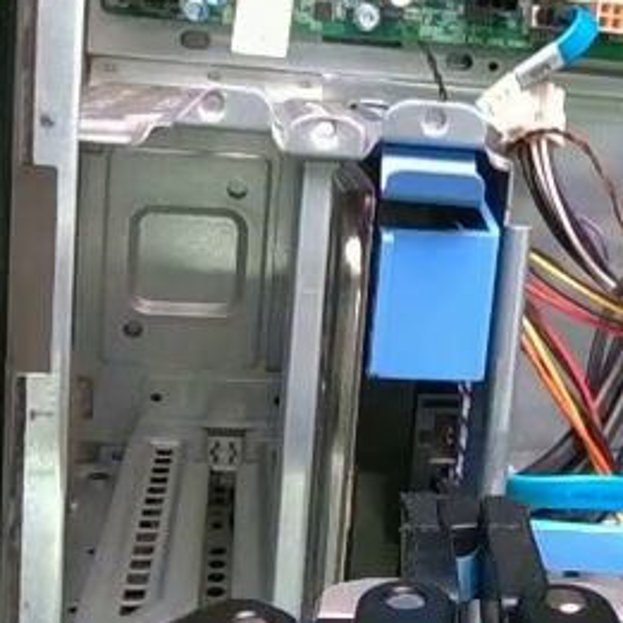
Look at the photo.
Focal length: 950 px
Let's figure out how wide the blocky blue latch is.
To grasp the blocky blue latch, the gripper must open about 2.1 centimeters.
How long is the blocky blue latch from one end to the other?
Judging from the image, the blocky blue latch is about 4.1 centimeters long.
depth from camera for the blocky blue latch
The photo places the blocky blue latch at a depth of 16.2 centimeters.
